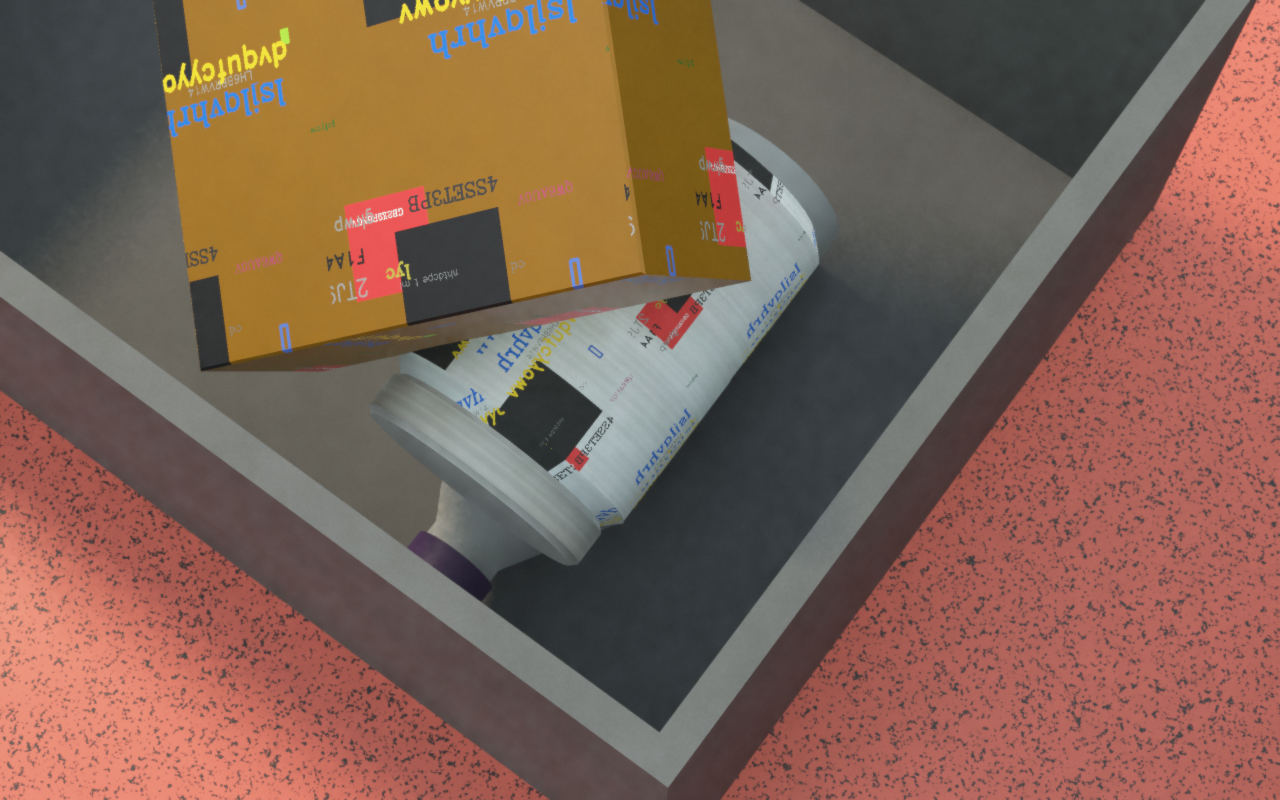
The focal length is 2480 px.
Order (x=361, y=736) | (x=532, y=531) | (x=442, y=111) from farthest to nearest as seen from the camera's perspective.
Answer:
(x=361, y=736) → (x=532, y=531) → (x=442, y=111)

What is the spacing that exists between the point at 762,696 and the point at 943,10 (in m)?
0.26

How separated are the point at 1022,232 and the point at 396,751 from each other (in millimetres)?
286

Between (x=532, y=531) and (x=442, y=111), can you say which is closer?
(x=442, y=111)

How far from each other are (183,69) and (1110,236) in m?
0.30

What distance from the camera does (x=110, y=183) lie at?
886 mm

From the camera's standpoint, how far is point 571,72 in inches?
24.69

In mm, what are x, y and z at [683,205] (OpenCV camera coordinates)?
(11, -50, 639)

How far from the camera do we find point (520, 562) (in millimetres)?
841

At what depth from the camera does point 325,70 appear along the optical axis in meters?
0.67

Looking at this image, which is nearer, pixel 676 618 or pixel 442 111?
pixel 442 111

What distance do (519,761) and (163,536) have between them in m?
0.15

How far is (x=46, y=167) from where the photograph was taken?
0.89 m

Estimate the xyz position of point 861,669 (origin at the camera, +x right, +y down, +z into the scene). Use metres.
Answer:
(0.074, 0.091, 0.832)

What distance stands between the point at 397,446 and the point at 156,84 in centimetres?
16.6

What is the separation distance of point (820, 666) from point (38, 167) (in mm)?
331

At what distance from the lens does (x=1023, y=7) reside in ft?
2.67

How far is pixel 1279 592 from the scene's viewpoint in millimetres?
841

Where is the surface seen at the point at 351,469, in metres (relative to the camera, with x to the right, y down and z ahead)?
(-0.099, 0.024, 0.851)

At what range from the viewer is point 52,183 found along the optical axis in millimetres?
886

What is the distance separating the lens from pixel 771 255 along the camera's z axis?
0.72m

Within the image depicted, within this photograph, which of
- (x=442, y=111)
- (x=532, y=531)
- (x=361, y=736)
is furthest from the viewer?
(x=361, y=736)
